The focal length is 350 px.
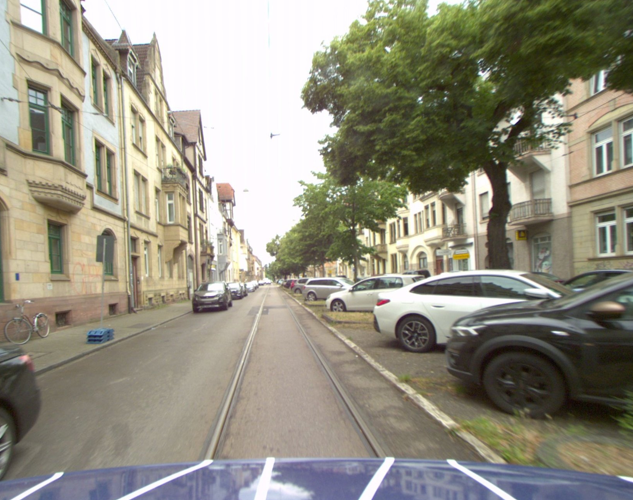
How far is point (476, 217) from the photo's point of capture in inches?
1083

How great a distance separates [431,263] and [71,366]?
32125 mm

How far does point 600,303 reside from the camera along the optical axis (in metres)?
3.74

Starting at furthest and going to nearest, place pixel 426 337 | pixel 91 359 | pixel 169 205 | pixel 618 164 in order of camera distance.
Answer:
1. pixel 169 205
2. pixel 618 164
3. pixel 91 359
4. pixel 426 337

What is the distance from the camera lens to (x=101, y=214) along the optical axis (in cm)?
1388

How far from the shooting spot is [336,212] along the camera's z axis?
50.2ft

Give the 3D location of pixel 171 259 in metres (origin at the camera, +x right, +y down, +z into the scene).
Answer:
(-9.72, 0.60, 22.44)

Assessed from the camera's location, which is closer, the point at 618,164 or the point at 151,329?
the point at 151,329

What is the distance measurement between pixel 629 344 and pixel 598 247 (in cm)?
1830

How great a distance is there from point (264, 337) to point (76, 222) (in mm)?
8328

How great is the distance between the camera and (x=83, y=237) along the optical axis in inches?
485

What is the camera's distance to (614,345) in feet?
10.5

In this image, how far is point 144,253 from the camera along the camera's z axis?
18521mm

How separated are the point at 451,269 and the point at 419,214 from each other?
866cm

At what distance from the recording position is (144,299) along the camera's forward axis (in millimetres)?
17851

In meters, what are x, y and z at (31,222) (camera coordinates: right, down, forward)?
(-8.48, -0.84, 9.57)

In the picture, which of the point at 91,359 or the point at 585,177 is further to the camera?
the point at 585,177

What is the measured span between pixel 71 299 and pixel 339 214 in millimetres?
11271

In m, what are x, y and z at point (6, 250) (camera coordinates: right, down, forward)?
(-8.29, -0.02, 8.46)

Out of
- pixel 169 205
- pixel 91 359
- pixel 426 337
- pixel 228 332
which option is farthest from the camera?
pixel 169 205

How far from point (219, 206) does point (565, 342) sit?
52391mm

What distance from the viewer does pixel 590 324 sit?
3401mm

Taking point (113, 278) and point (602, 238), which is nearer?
point (113, 278)
